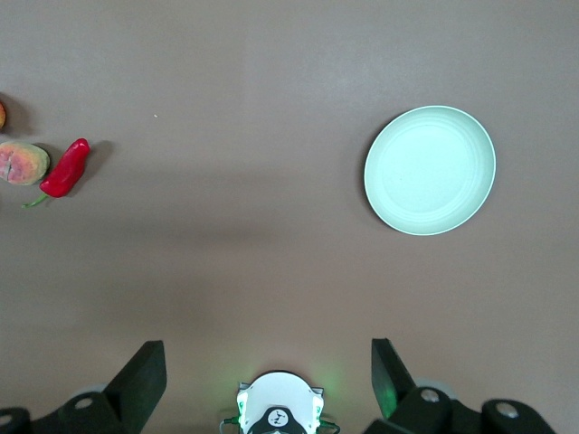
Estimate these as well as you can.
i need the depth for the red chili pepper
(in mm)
609
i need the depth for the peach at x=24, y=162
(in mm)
579
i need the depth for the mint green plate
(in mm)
611
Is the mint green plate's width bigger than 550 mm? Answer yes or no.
no
